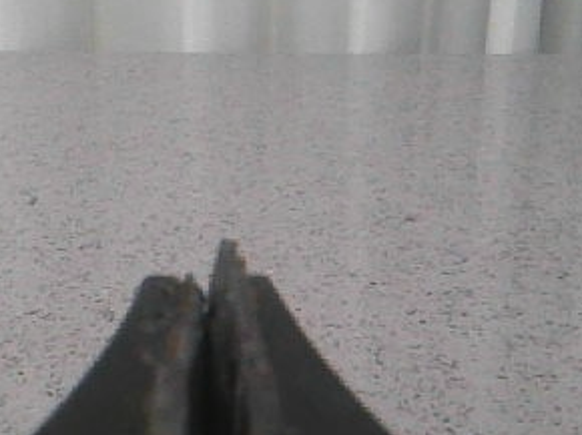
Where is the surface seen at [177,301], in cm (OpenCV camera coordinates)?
(-1.3, 1.0, 11.4)

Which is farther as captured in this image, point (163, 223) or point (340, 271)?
point (163, 223)

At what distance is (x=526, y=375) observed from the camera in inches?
13.21

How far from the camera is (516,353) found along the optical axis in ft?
1.144

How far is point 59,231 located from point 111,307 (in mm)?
75

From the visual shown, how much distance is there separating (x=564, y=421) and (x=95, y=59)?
1.670ft

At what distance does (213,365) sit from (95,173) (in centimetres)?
39.7

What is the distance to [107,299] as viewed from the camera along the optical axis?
0.371 metres

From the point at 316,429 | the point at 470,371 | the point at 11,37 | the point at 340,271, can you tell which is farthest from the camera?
the point at 11,37

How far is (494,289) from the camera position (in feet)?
1.289

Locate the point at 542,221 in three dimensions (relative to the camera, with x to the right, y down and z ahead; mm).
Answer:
(113, 1, 459)

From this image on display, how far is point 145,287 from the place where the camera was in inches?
4.70

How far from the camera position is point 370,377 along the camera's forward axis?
1.082 ft

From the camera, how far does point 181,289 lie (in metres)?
0.118

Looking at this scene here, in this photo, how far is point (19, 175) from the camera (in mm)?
491

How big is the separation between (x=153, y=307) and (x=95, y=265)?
0.291 m

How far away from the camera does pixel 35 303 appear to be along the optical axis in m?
0.367

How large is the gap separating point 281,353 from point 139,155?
43.5cm

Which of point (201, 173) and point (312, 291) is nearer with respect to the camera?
point (312, 291)

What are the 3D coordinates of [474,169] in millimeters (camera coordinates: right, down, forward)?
(95, -26, 523)

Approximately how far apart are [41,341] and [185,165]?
0.186 metres

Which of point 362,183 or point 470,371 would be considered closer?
point 470,371

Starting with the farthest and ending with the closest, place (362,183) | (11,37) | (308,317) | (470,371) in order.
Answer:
(11,37)
(362,183)
(308,317)
(470,371)
